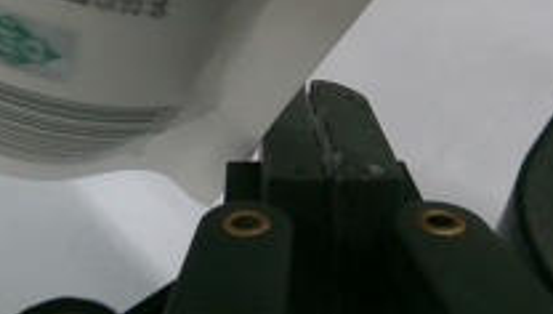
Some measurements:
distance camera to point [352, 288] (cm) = 8
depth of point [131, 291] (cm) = 15
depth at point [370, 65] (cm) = 19
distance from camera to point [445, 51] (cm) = 20
